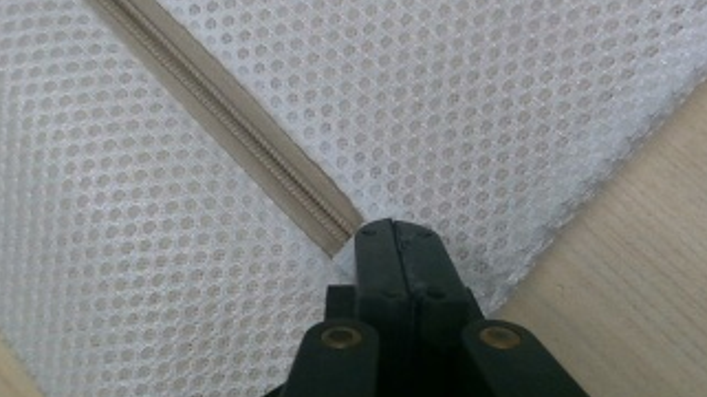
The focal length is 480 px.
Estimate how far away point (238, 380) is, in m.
0.106
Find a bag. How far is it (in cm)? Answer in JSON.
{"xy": [501, 78], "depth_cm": 11.2}
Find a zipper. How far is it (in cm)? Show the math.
Pixel: (216, 91)
Endpoints: (192, 116), (234, 77)
Apparent size = √((234 − 192)² + (116 − 77)²) = 57 px
True size ≈ 1.5 cm
Distance from the camera = focal length × true size ÷ apparent size = 480 × 1.5 ÷ 57 = 12.6 cm
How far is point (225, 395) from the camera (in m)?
0.108
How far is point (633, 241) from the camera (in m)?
0.105
